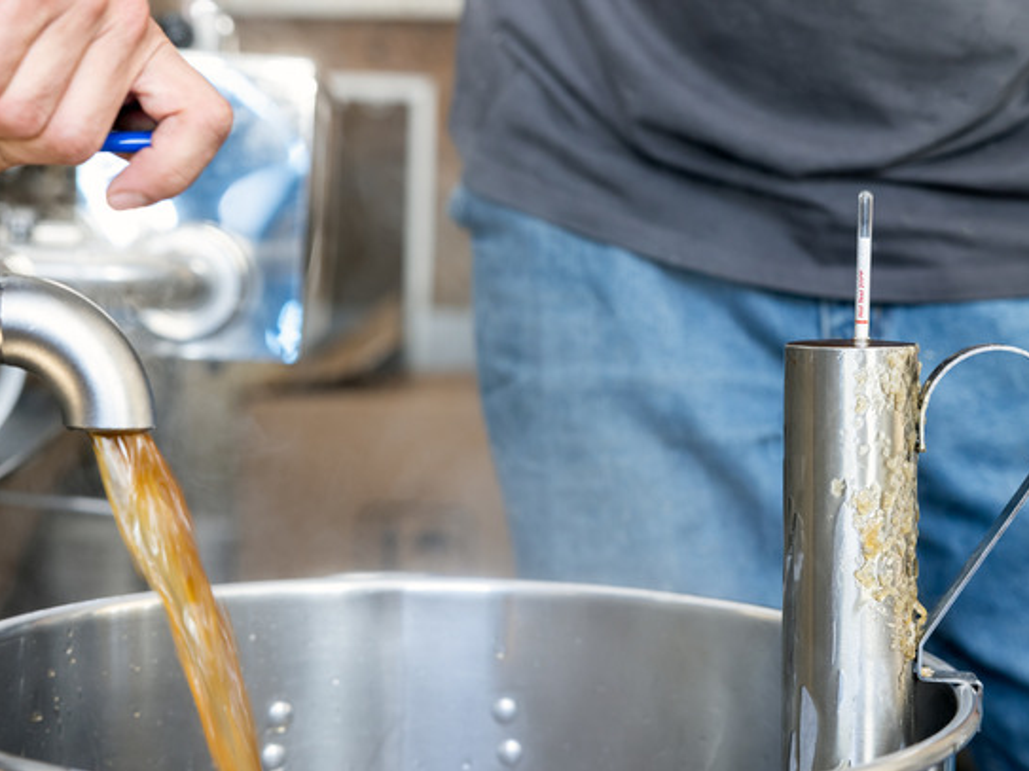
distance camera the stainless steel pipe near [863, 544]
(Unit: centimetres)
83.8
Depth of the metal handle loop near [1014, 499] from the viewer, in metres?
0.861
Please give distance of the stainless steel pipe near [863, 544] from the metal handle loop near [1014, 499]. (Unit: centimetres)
6.7
